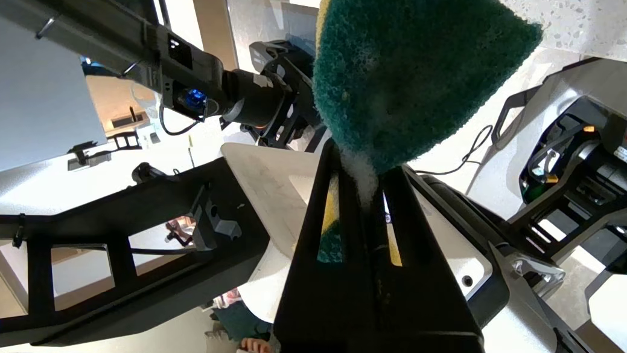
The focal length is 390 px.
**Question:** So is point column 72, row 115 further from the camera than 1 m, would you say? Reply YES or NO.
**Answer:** YES.

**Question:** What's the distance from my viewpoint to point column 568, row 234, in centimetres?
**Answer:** 81.0 cm.

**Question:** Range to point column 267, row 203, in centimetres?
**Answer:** 28.6 cm.

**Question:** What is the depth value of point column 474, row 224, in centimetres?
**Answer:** 50.0 cm.

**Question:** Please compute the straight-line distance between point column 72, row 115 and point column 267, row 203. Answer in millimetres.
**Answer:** 1517 mm.

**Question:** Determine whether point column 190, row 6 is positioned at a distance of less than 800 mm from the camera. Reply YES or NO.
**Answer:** NO.

